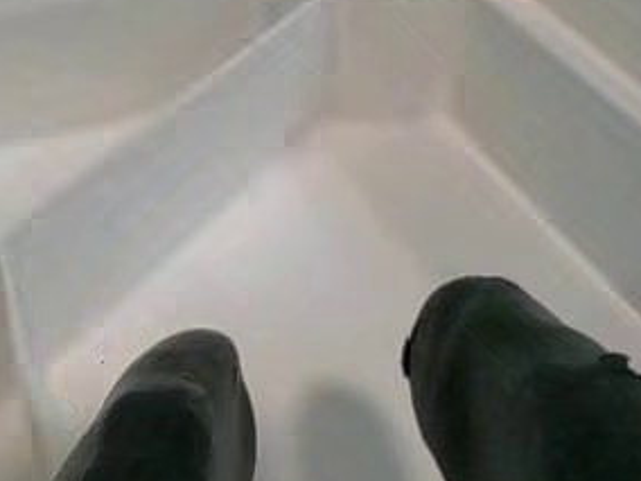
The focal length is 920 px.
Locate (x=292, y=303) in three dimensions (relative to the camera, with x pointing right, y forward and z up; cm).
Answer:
(-0.5, 17.4, -1.2)

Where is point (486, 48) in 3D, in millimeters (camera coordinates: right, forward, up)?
(37, 205, 42)

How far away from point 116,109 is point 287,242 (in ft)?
0.20

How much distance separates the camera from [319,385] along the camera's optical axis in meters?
0.16

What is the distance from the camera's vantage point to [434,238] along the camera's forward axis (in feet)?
0.64

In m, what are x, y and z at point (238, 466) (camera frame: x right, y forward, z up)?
(-0.008, 0.086, -0.022)

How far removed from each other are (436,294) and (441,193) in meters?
0.10

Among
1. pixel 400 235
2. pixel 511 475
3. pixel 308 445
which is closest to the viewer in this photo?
pixel 511 475

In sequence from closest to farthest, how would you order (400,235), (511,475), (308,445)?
(511,475), (308,445), (400,235)

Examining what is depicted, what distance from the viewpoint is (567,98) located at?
0.618 ft

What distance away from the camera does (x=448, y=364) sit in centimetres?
9.2

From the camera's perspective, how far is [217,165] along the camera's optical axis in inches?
7.22

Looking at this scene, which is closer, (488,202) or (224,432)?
(224,432)

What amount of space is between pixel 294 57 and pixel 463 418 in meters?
0.12

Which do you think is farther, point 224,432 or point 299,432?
point 299,432

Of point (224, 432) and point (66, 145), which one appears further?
point (66, 145)

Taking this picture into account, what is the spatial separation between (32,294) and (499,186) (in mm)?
108

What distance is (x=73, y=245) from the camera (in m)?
0.15

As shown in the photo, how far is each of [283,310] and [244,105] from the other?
0.140 feet

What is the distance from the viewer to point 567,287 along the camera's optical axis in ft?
0.60

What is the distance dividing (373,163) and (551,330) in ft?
0.43

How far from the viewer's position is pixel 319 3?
0.639 feet

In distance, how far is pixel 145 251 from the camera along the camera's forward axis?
172mm
